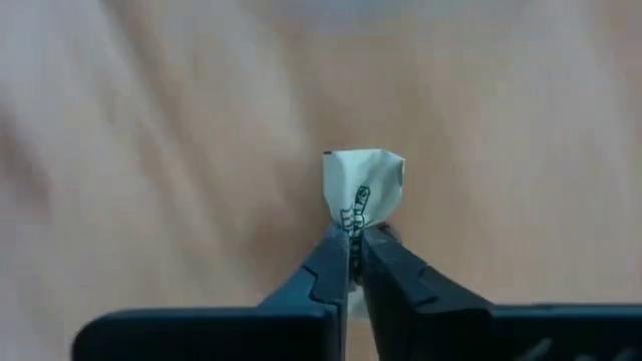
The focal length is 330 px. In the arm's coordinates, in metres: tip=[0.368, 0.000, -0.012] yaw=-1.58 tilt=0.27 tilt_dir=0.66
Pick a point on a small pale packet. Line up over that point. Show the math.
Small pale packet: pixel (363, 191)
Where the gripper would land: (355, 237)
Error right in the picture ≈ 0.003 m
Error up in the picture ≈ 0.017 m
Picture right, in the arm's axes = (cos(yaw), sin(yaw)) = (cos(-1.58), sin(-1.58)) = (-0.009, -1.000)
Picture up, in the arm's axes = (-sin(yaw), cos(yaw)) = (1.000, -0.009)
Move = error right × picture right + error up × picture up = 0.003 × (-0.009, -1.000) + 0.017 × (1.000, -0.009) = (0.017, -0.003) m
Target = tip + move = (0.368, 0.000) + (0.017, -0.003) = (0.385, -0.003) m
Distance to move = √(0.017² + (-0.003)²) = 0.017 m
Lined up to begin with (within 0.02 m)? 0.017 < 0.02, so yes
